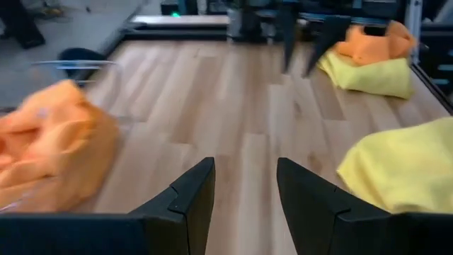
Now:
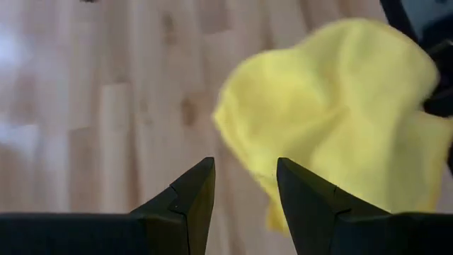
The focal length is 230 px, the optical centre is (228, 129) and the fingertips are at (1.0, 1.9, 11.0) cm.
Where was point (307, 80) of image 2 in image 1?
[432, 148]
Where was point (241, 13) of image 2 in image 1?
[351, 112]
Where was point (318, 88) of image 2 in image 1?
[445, 153]
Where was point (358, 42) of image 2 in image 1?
out of view
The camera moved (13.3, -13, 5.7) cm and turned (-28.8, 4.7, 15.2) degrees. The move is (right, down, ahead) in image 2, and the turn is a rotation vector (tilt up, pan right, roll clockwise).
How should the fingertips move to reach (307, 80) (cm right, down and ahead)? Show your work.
Match in image 1: (432, 148)
Lens distortion: small
With the camera's turn undone = (432, 148) rotated by (28.8, -4.7, -15.2) degrees = (410, -29)
Shift in y = -29 - 80 = -109 px
Pixels from centre = -29 - 129 = -158 px
Depth = (focal length × move down - pixels from centre × move ahead) / shift = (230 × (-13) - (-158) × 5.7) / (-109) = (-2990 - (-900.6)) / (-109) = -2089.4 / (-109) = 19.2 cm
Right of the camera = (x - centre x) × depth / focal length = (307 - 228) × 19.2 / 230 = 6.6 cm
Down from the camera = (y - centre y) × depth / focal length = (80 - 129) × 19.2 / 230 = -4.1 cm
Offset = (right, down, depth) - fingertips = (6.6, -4.1, 19.2) - (1.0, 1.9, 11.0) = (5.6, -6.0, 8.2) cm
Is that point where the fingertips would close? no
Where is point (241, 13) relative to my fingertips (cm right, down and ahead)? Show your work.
Match in image 1: (351, 112)
Lens distortion: small
With the camera's turn undone = (351, 112) rotated by (28.8, -4.7, -15.2) degrees = (325, -54)
Shift in x = 325 - 241 = 84 px
Pixels from centre = 325 - 228 = 97 px
Depth = (focal length × move right - pixels from centre × move ahead) / shift = (230 × 13.3 - 97 × 5.7) / 84 = (3059 - 552.9) / 84 = 2506.1 / 84 = 29.8 cm
Right of the camera = (x - centre x) × depth / focal length = (241 - 228) × 29.8 / 230 = 1.7 cm
Down from the camera = (y - centre y) × depth / focal length = (13 - 129) × 29.8 / 230 = -15.0 cm
Offset = (right, down, depth) - fingertips = (1.7, -15.0, 29.8) - (1.0, 1.9, 11.0) = (0.7, -16.9, 18.8) cm
Is that point where the fingertips would close? no
